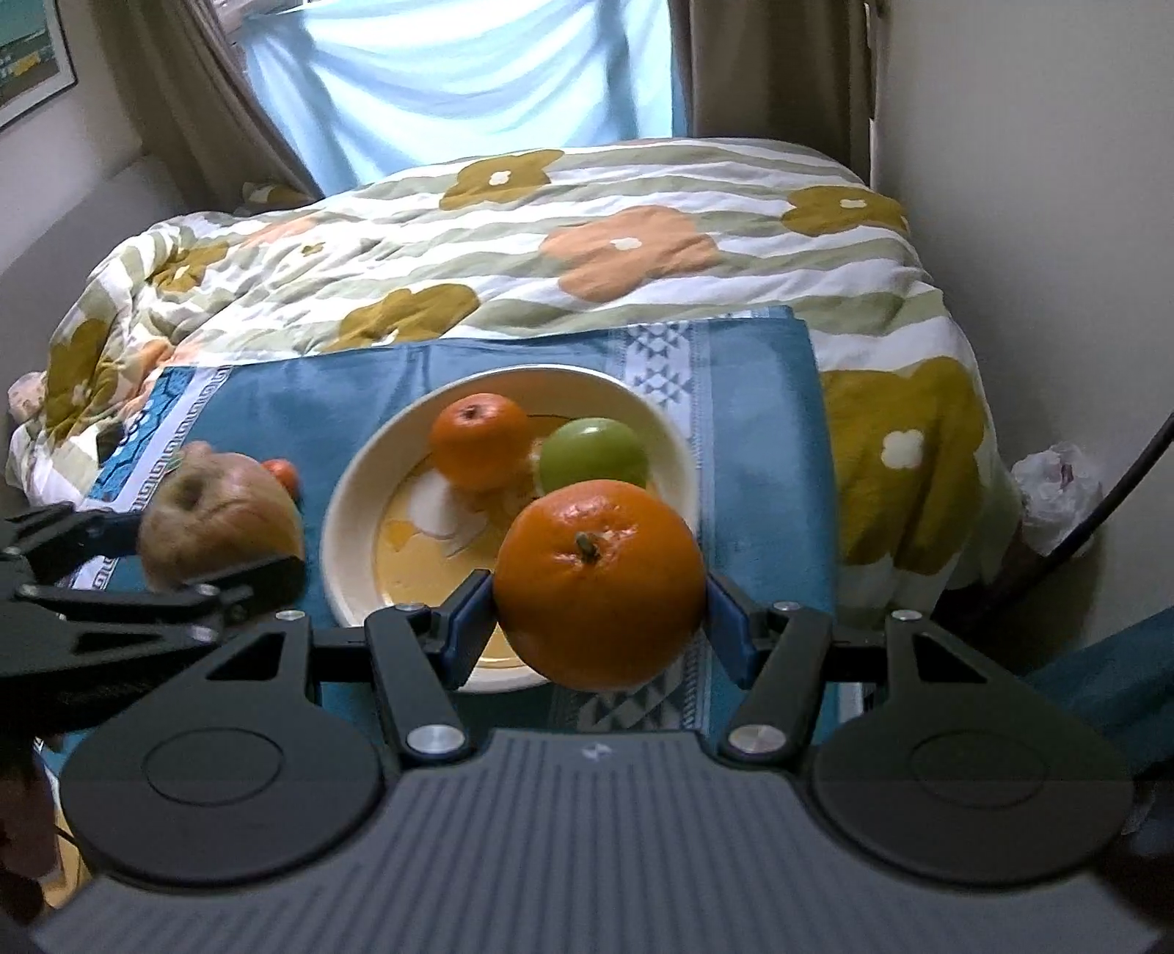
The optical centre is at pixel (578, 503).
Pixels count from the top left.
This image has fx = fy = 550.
Find the green apple in the camera frame (x forward, y left, z up) and report its coordinates in centimetres.
(26.0, 0.2, 0.1)

